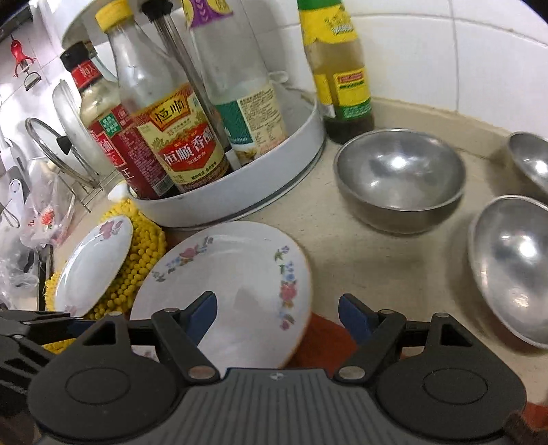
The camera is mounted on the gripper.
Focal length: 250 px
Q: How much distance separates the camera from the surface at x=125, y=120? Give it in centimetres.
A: 21.5 centimetres
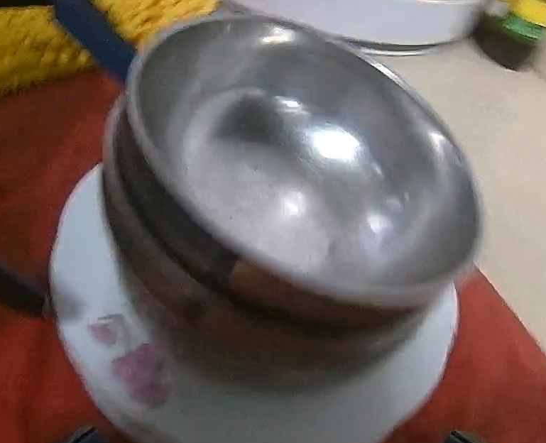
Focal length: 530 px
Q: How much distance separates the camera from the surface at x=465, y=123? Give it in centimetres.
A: 33.6 centimetres
